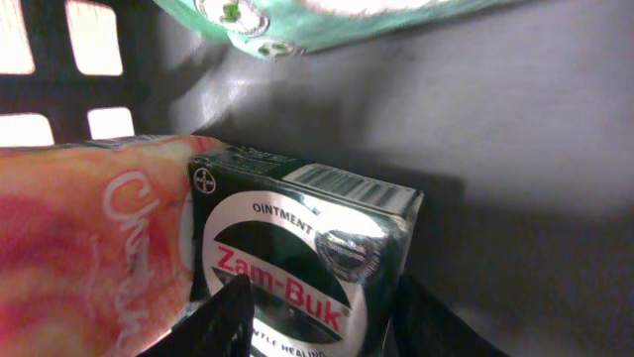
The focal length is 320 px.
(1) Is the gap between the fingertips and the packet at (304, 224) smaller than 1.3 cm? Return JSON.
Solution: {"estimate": false}
